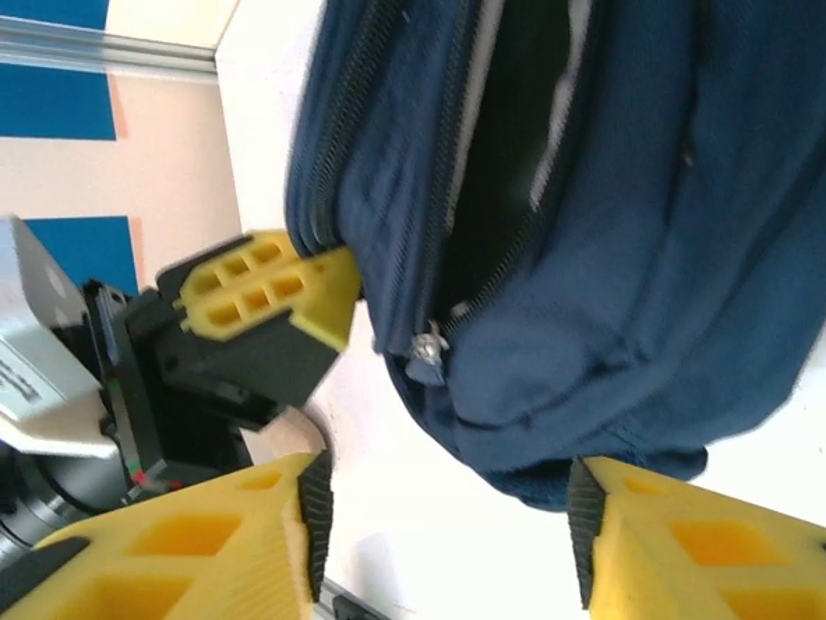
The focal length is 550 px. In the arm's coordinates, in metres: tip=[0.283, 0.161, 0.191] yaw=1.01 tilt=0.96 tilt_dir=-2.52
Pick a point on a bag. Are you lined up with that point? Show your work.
Bag: pixel (667, 225)
Spot straight below the gripper: (766, 360)
Gap right in the image: about -0.009 m
Gap up in the image: about 0.042 m
Image right, in the arm's axes = (cos(yaw), sin(yaw)) = (cos(1.01), sin(1.01)) = (0.532, 0.847)
Image up, in the arm's axes = (-sin(yaw), cos(yaw)) = (-0.847, 0.532)
Move = gap right * image right + gap up * image up = -0.009 * (0.532, 0.847) + 0.042 * (-0.847, 0.532) = (-0.040, 0.015) m
Goal = tip + move = (0.283, 0.161) + (-0.040, 0.015) = (0.243, 0.176) m
Distance to move = sqrt((-0.040)^2 + 0.015^2) = 0.043 m
Lined up (within 0.02 m)? 0.043 >= 0.02, so no
